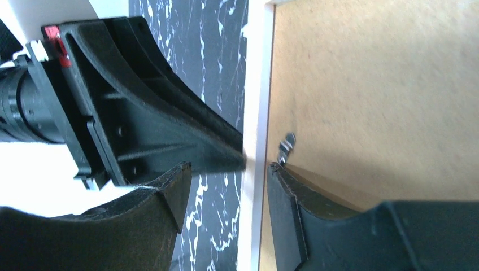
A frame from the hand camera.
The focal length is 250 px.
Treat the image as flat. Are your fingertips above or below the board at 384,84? Below
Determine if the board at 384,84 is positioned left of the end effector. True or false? False
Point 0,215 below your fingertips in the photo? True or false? True
